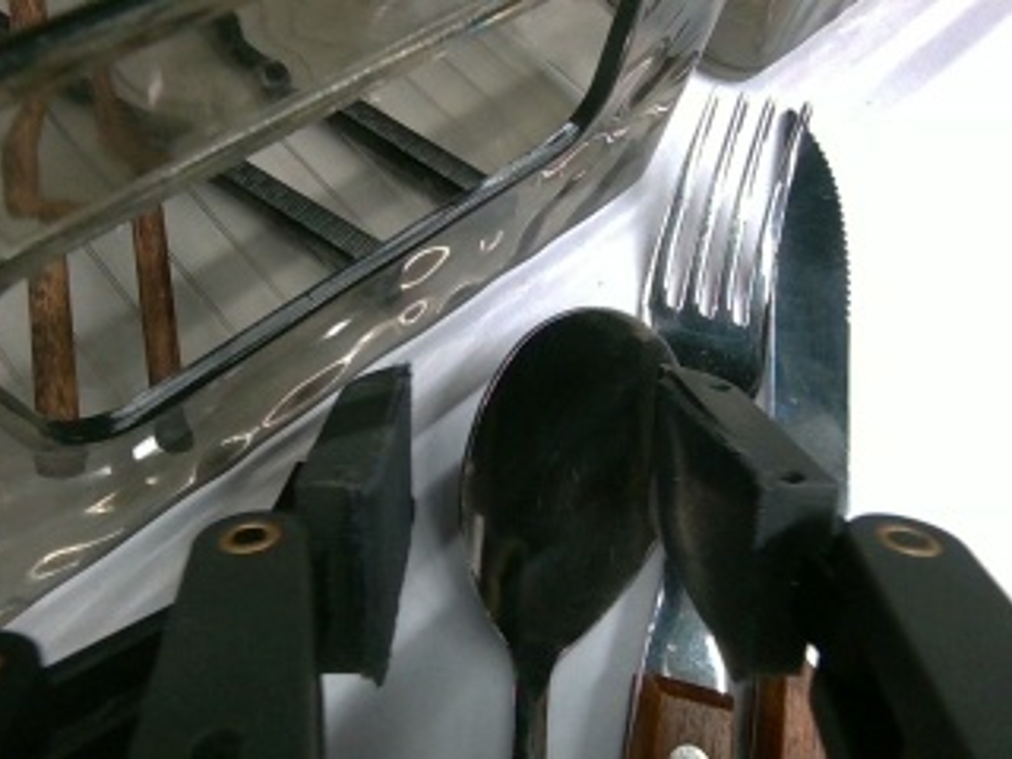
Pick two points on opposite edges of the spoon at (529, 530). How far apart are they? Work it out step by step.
Physical span ≈ 2.4 cm
Edges: (463, 523), (649, 543)
Span in the image = √((649 - 463)² + (543 - 523)²) = 187 px
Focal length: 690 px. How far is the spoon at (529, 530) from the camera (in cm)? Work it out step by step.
Distance = focal length · physical span / span in the image = 690 · 2.4 / 187 = 8.9 cm
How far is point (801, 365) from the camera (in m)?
0.12
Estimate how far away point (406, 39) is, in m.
0.06
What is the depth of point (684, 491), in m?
0.08
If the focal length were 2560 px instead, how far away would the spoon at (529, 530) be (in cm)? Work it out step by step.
Distance = focal length · physical span / span in the image = 2560 · 2.4 / 187 = 32.9 cm
